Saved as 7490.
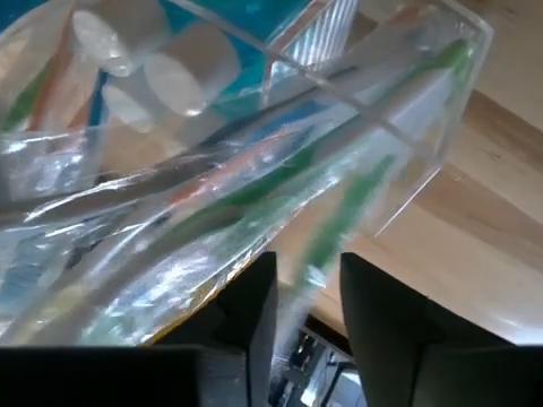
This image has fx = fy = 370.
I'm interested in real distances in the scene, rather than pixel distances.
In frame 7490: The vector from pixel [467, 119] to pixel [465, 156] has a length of 1 inch.
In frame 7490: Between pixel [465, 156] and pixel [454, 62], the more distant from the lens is pixel [465, 156].
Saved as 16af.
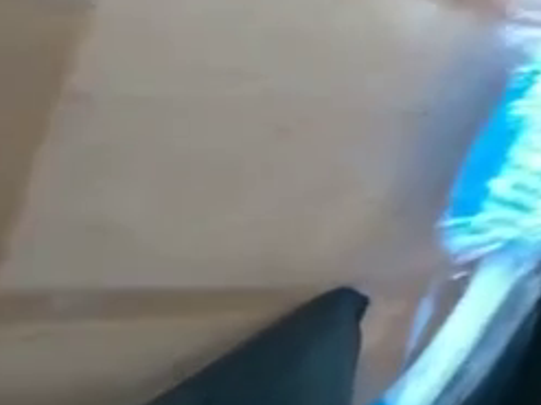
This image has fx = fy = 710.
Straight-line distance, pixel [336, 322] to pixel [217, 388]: 1 inch.
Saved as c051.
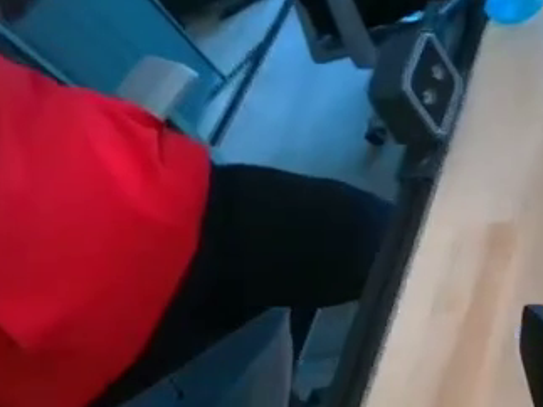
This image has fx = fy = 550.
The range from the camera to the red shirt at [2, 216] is 17 inches.
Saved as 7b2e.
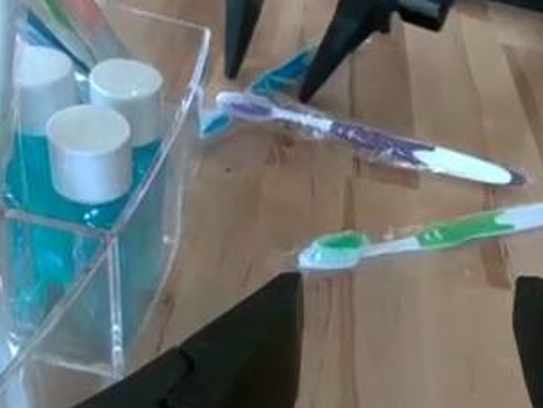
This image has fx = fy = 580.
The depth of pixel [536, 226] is 12 inches.
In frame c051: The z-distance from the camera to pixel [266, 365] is 3 inches.
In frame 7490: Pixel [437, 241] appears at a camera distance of 10 inches.
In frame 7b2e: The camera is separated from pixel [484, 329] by 10 inches.
